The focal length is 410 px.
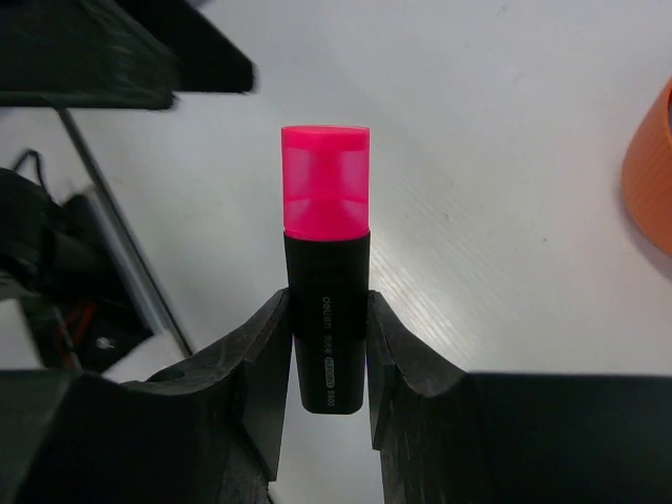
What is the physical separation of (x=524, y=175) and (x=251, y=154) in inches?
10.16

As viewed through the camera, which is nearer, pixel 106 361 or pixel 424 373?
pixel 424 373

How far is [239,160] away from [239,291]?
139 mm

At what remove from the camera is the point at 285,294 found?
138 millimetres

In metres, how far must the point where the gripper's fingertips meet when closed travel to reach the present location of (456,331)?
0.189

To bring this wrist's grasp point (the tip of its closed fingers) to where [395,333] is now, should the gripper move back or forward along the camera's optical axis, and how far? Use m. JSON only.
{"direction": "back", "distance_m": 0.048}

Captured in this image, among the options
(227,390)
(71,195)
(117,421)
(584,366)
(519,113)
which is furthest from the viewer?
(71,195)

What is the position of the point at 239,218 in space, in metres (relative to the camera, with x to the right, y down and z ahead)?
(-0.100, -0.029, 0.393)

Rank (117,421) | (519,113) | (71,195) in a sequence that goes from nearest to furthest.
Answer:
1. (117,421)
2. (519,113)
3. (71,195)

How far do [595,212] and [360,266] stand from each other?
266mm

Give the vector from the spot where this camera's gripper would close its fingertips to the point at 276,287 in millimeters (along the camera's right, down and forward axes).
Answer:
(-54, 14, 209)

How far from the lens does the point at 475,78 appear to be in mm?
387

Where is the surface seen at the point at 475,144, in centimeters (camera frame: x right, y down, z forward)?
(11.4, -9.2, 36.2)

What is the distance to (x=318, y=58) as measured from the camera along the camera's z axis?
444mm

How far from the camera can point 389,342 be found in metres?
0.095

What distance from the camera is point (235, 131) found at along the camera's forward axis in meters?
0.434

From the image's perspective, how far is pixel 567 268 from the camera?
1.007 feet

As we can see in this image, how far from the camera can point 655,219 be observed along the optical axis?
0.265m

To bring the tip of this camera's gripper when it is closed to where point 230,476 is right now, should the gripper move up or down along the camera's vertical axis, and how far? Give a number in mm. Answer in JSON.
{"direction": "down", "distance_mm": 20}

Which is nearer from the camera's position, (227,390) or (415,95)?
(227,390)

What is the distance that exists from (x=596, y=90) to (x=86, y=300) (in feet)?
1.641

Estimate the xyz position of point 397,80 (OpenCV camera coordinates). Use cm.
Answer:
(5.2, -16.7, 40.8)

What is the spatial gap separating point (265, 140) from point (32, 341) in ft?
0.996

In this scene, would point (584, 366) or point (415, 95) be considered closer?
point (584, 366)

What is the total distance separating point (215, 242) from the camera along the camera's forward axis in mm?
390

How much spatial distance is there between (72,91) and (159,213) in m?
0.344

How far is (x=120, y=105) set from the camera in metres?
0.101
